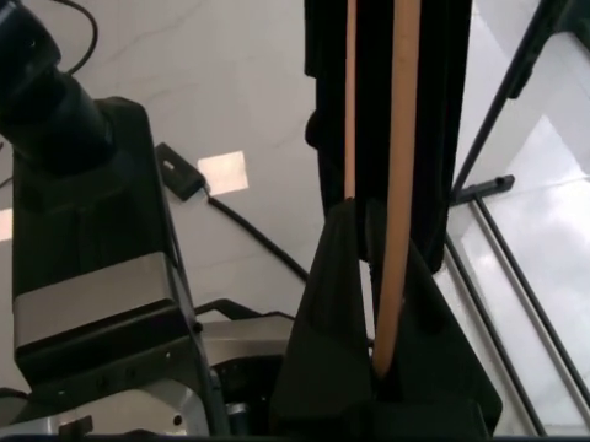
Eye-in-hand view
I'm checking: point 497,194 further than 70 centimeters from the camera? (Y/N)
Y.
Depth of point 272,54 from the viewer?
About 1.48 meters from the camera.
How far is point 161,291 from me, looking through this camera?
About 0.37 meters from the camera.
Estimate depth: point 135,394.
Point 135,394 sits about 0.35 meters away.
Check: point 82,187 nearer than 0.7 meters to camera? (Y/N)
Y.
